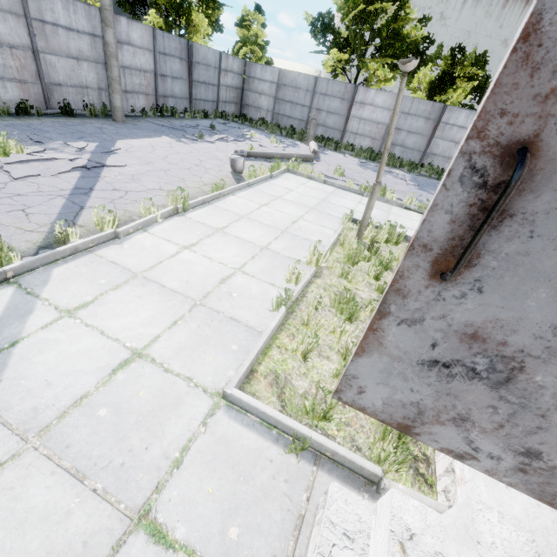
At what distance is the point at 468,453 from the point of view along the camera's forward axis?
130 cm

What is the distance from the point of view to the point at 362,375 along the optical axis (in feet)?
4.40

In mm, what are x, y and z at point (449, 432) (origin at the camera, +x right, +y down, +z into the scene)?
(792, 711, 1289)

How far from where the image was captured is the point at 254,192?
7805mm

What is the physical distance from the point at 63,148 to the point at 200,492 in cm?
930

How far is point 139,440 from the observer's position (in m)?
2.22

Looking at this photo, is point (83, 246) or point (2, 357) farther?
point (83, 246)

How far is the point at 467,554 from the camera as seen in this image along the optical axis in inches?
54.0

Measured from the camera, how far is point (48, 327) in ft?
9.55

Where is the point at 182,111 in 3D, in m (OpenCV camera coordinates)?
(-5.72, -9.92, 16.58)

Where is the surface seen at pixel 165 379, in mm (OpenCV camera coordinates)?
(-1092, 974, 2699)

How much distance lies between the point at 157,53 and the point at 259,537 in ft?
63.6

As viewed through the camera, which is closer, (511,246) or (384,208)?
(511,246)

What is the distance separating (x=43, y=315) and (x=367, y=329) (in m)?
3.46

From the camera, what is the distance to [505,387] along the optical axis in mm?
1084

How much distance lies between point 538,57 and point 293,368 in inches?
115

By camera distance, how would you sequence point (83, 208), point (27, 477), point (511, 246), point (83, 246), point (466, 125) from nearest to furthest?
point (511, 246)
point (27, 477)
point (83, 246)
point (83, 208)
point (466, 125)

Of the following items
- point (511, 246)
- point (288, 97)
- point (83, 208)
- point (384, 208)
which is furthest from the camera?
point (288, 97)

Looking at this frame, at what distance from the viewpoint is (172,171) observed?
314 inches

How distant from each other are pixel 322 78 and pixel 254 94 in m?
5.48

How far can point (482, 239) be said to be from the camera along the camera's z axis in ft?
2.92

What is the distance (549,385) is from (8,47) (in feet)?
50.1

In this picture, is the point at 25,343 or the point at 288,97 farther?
the point at 288,97
